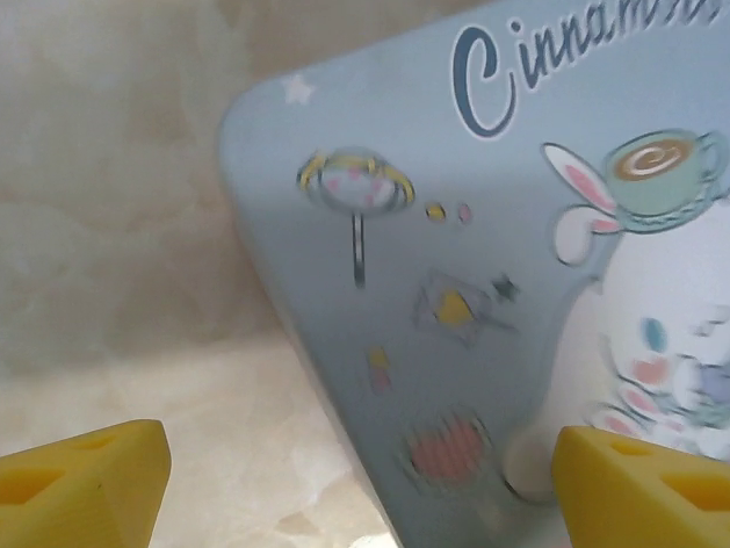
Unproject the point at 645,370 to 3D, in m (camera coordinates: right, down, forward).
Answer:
(0.062, 0.021, 0.100)

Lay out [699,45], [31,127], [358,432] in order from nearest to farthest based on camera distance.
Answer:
[358,432] < [699,45] < [31,127]

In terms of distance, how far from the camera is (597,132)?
0.337 ft

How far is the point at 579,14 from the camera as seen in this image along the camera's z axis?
4.04 inches

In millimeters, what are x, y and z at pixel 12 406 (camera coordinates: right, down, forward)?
(-106, 40, 133)

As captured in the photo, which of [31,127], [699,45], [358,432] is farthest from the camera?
[31,127]

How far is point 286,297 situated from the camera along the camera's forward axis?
0.276 feet

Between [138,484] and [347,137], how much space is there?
0.075m

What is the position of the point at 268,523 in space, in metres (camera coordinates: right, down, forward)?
(-0.032, 0.084, 0.151)

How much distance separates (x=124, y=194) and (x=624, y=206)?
0.468 ft

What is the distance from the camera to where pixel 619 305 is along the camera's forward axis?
10.1cm

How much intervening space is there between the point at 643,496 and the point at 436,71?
0.271ft

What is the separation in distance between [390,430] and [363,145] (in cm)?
5.5

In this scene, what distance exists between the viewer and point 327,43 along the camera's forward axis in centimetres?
16.6

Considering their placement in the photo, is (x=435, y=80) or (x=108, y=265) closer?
(x=435, y=80)

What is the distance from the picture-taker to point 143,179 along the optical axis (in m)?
0.147

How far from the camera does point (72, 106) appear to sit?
0.142 m

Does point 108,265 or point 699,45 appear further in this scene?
point 108,265

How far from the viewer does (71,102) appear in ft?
0.467

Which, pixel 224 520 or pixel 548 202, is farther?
pixel 224 520

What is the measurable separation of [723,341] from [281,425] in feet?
0.415

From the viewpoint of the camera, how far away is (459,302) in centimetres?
9.2

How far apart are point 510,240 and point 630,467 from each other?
0.046 metres
